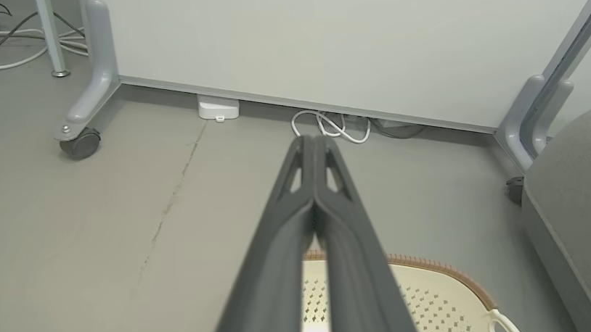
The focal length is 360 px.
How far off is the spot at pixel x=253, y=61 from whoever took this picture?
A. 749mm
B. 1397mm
A.
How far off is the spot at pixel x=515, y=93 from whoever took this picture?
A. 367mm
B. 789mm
B.
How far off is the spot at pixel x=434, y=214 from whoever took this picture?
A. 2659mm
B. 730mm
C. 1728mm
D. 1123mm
B.
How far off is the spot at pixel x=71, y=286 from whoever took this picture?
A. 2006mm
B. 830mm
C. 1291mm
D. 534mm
D.
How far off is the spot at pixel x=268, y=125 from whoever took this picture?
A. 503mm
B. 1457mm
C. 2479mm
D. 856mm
D.
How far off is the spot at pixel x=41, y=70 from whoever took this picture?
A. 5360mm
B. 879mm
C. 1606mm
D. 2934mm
B.
